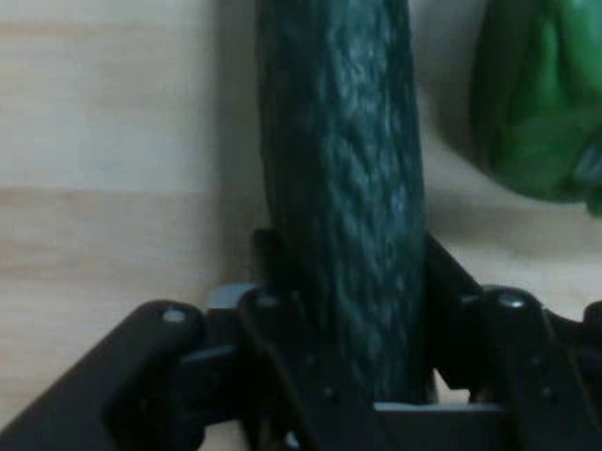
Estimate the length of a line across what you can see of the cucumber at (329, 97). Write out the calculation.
Physical span ≈ 3.1 cm
Opposite edges: (260, 101), (414, 93)
Apparent span = √((414 − 260)² + (101 − 93)²) = 154 px
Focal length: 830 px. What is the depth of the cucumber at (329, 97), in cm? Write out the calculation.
Distance = focal length × physical span ÷ apparent span = 830 × 3.1 ÷ 154 = 16.7 cm
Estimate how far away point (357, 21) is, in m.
0.161
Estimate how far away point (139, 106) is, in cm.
22.1
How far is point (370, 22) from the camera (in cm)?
16.2
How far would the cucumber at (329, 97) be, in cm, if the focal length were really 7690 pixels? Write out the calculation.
Distance = focal length × physical span ÷ apparent span = 7690 × 3.1 ÷ 154 = 154.8 cm
